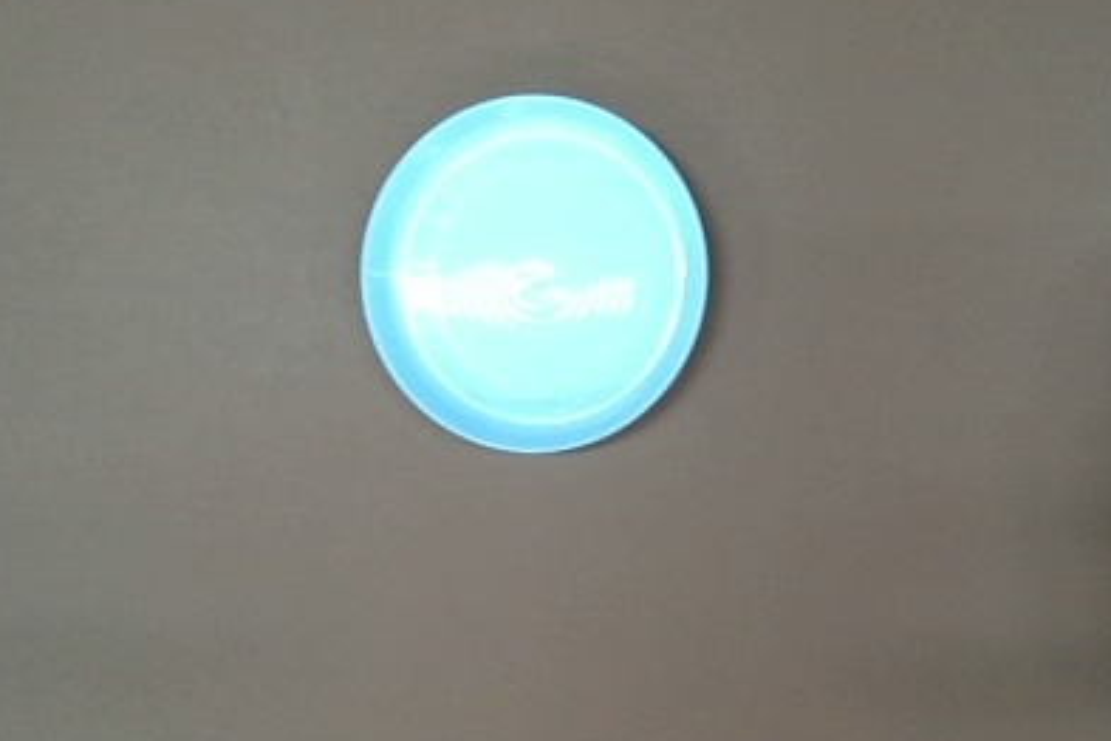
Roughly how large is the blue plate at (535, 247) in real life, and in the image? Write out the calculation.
Actual span ≈ 18.4 cm
Opposite edges: (535, 97), (535, 451)
Apparent span = 451 - 97 = 354 px
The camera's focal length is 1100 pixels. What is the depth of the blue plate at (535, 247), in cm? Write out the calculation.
Distance from the camera = focal length · actual span / apparent span = 1100 · 18.4 / 354 = 57.2 cm
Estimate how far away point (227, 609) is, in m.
0.64
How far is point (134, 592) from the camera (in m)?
0.64
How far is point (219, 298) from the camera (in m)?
0.61
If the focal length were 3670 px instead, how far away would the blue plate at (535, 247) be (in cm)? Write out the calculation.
Distance from the camera = focal length · actual span / apparent span = 3670 · 18.4 / 354 = 190.8 cm
